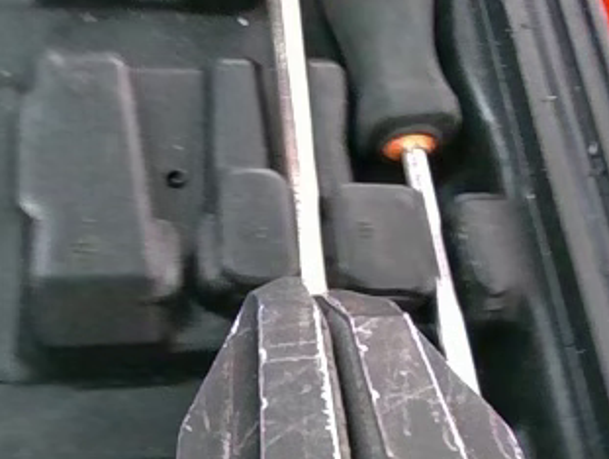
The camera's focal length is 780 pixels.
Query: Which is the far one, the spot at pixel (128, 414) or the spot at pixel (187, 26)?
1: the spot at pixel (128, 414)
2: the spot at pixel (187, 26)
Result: 2: the spot at pixel (187, 26)
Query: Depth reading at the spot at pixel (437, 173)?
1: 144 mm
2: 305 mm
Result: 1: 144 mm
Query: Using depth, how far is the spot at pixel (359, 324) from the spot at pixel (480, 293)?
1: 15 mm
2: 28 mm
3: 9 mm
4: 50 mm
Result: 4: 50 mm
